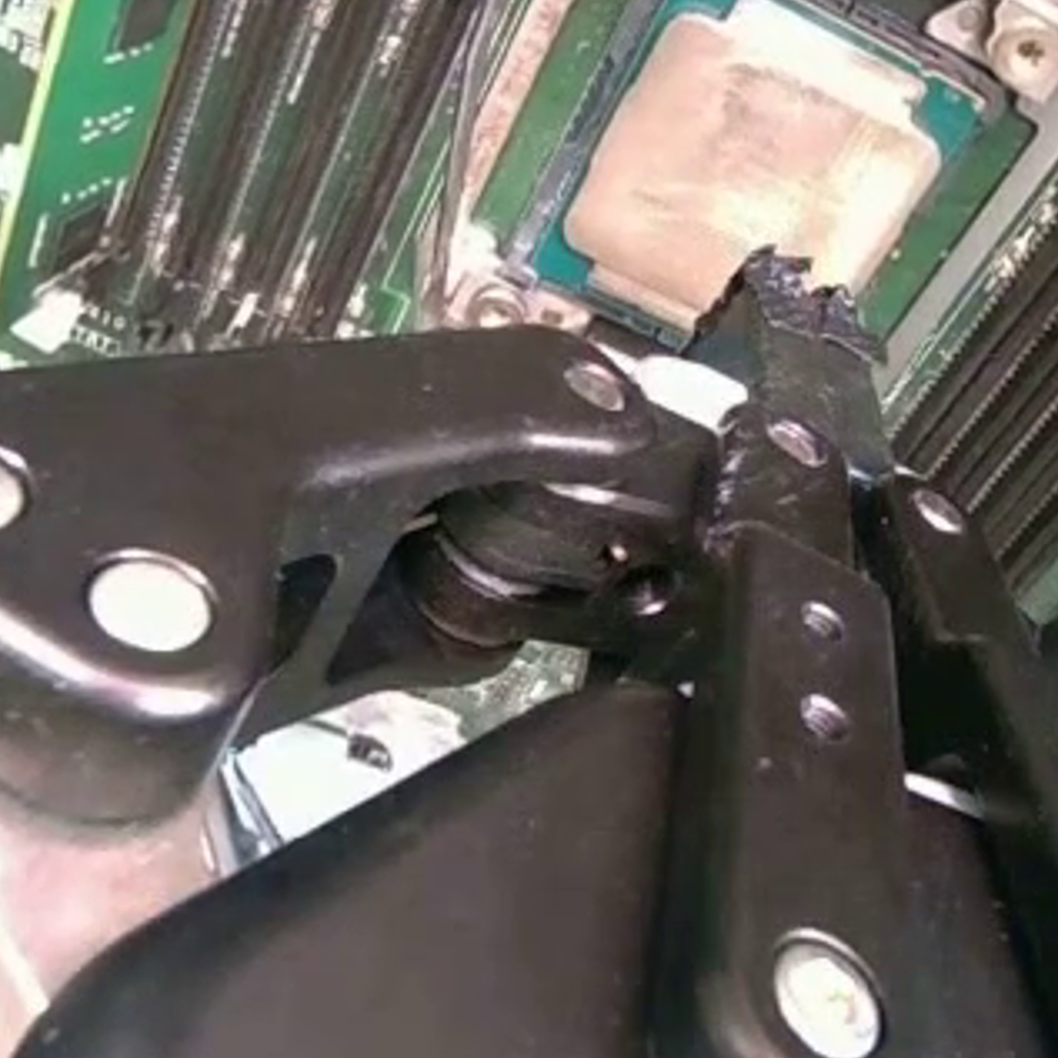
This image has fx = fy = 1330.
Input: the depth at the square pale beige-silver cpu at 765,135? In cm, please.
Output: I'd say 18.0 cm.
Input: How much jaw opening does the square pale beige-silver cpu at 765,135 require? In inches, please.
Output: Just about 1.7 in.
